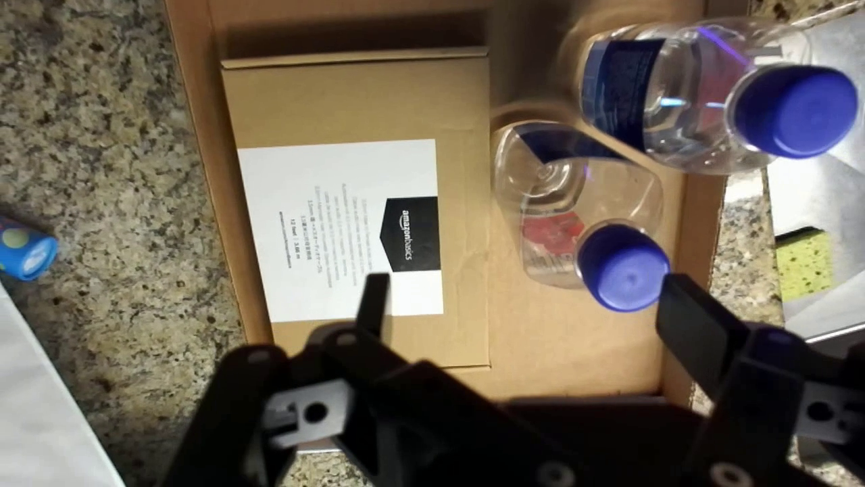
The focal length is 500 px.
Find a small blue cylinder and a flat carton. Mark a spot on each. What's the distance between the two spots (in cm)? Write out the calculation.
Small blue cylinder: pixel (28, 250), depth ≈ 34.4 cm
Flat carton: pixel (362, 209), depth ≈ 33.3 cm
Gap in the image plane ≈ 23.5 cm
Depth gap = 34.4 - 33.3 = 1.1 cm
Distance = √(gap in the image plane² + depth gap²) = √(23.5² + 1.1²) = 23.5 cm
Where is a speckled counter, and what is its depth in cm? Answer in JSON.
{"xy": [121, 170], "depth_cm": 35.2}
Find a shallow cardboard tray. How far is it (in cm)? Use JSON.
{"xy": [587, 339], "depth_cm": 40.3}
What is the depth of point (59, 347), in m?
0.405
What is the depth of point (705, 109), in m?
0.196
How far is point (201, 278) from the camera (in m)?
0.383
